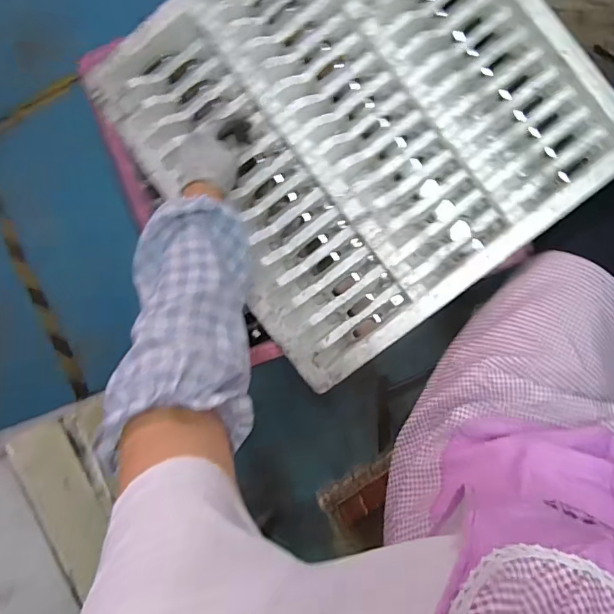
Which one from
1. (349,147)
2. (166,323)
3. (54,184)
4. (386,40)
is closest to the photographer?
(166,323)

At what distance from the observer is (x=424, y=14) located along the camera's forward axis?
0.542m

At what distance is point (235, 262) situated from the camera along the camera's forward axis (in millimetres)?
544

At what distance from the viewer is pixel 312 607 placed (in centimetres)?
24.6

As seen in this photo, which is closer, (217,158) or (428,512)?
(428,512)

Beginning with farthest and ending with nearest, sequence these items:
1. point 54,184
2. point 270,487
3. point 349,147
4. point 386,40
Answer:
point 54,184 > point 270,487 > point 349,147 > point 386,40

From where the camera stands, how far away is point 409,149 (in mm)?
577

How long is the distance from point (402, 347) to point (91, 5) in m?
1.455

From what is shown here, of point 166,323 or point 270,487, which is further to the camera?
point 270,487

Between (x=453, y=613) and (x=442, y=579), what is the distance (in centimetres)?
1.9

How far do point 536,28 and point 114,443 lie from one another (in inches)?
25.02

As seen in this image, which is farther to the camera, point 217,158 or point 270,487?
point 270,487

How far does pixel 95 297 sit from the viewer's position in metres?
1.533

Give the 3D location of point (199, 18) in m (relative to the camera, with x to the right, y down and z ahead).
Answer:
(-0.146, -0.401, 0.611)

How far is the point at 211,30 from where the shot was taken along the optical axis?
1.938 ft

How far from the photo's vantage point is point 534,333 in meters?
0.515

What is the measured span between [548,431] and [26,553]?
0.581m

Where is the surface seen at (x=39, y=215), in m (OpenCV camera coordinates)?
(-0.729, -0.275, 1.414)

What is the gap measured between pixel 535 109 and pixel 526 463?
17.26 inches

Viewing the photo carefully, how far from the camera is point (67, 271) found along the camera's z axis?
1.483m

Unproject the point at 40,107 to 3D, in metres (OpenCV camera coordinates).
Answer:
(-0.709, -0.556, 1.323)

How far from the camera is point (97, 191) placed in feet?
4.780

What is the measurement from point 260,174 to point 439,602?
558 millimetres
